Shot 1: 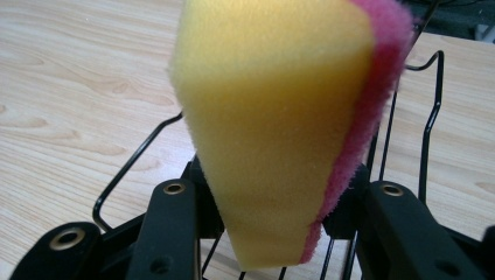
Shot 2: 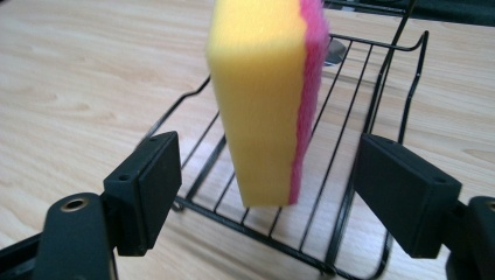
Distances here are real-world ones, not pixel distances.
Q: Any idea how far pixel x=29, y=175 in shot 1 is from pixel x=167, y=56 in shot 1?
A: Approximately 16.0 centimeters.
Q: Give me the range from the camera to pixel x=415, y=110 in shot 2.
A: About 21.7 centimeters from the camera.
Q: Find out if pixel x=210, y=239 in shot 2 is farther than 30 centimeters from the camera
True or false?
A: false
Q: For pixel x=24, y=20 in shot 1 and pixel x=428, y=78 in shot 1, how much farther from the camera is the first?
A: 8.7 centimeters more distance.
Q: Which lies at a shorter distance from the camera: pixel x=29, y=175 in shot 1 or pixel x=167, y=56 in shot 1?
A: That's pixel x=29, y=175 in shot 1.
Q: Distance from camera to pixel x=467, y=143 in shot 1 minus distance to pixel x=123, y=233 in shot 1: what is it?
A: 12.9 centimeters farther.
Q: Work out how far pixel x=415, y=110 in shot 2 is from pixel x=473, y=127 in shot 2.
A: Just about 4.3 centimeters.
